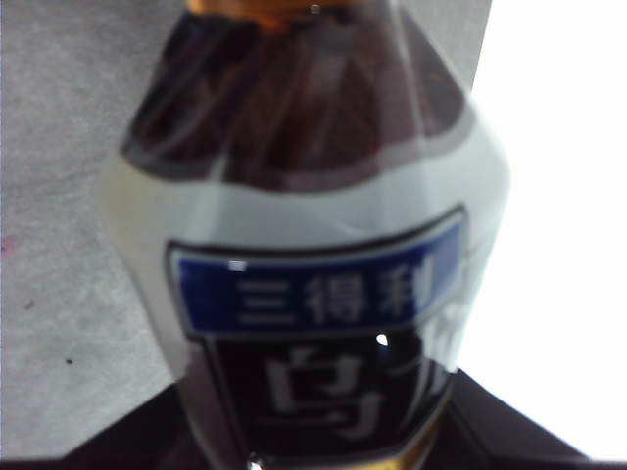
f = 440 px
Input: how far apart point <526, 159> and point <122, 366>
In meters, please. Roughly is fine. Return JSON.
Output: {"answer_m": 0.52}
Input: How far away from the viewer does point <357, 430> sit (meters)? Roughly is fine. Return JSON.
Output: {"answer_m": 0.10}
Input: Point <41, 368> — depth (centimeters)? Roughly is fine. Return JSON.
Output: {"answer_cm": 25}
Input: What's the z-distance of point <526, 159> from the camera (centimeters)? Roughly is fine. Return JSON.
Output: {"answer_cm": 58}
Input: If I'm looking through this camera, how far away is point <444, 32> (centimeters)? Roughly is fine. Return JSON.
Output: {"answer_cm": 46}
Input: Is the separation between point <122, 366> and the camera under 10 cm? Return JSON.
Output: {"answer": false}
